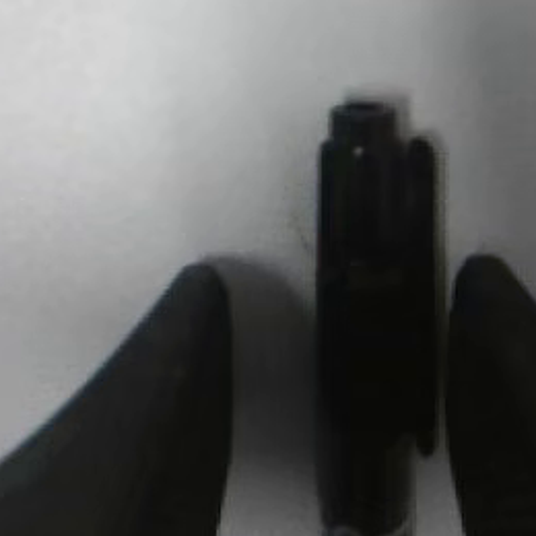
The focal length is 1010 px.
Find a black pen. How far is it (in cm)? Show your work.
Location: (376, 176)
Endpoints: (318, 381), (436, 381)
Span in pixels = 436 - 318 = 118 px
Physical span ≈ 1.3 cm
Depth = focal length · physical span / span in pixels = 1010 · 1.3 / 118 = 11.1 cm
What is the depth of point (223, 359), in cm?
11.0
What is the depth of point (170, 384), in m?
0.09
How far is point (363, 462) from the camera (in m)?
0.11
